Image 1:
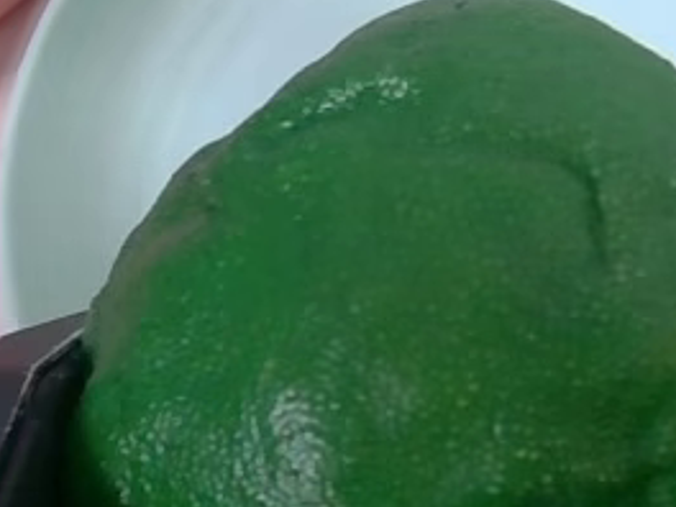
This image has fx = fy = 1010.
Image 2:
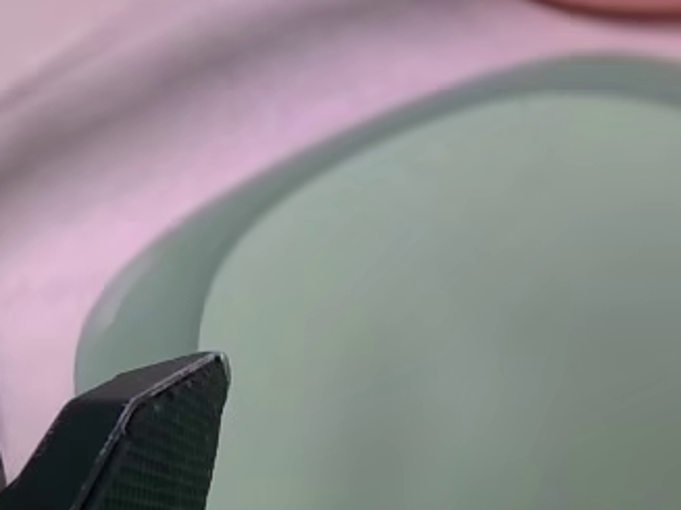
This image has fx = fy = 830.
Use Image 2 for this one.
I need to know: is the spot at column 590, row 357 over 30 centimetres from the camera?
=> No
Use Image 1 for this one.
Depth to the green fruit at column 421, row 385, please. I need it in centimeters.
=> 6.6 centimetres
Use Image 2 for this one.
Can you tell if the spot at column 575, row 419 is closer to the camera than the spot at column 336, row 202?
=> Yes
